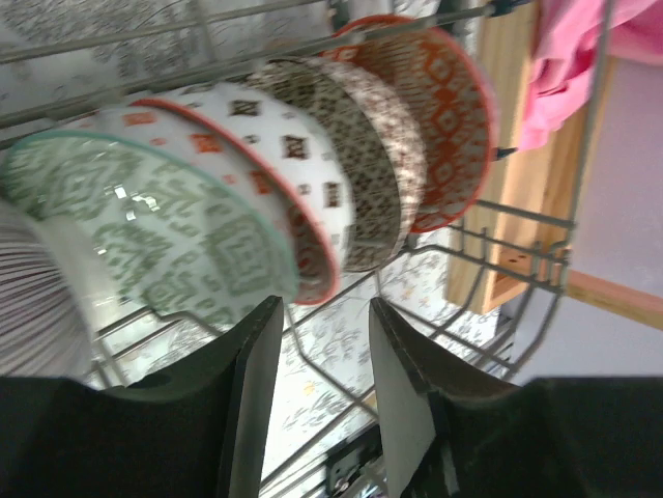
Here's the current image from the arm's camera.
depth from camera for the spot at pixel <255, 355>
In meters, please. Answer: 0.096
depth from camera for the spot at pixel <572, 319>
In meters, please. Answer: 0.611
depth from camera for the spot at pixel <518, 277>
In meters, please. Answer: 0.301
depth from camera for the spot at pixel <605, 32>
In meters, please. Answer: 0.199
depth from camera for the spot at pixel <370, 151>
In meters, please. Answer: 0.166
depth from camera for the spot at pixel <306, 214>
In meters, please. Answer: 0.140
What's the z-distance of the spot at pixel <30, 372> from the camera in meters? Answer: 0.111
